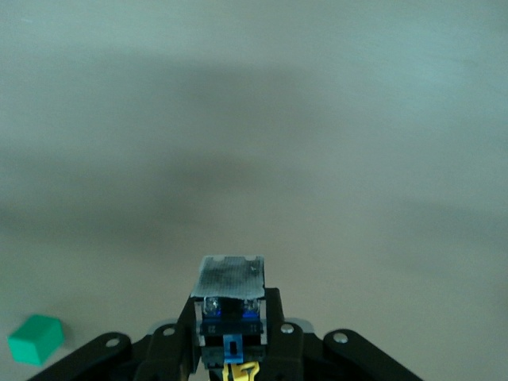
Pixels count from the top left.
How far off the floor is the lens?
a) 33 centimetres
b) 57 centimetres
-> a
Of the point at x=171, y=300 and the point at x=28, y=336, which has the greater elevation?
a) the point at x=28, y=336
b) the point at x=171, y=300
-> a
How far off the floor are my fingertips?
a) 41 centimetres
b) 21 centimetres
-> b
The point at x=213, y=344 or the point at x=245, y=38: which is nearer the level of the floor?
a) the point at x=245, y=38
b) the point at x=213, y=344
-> a
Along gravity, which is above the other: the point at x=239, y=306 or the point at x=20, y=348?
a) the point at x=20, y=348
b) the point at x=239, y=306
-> b
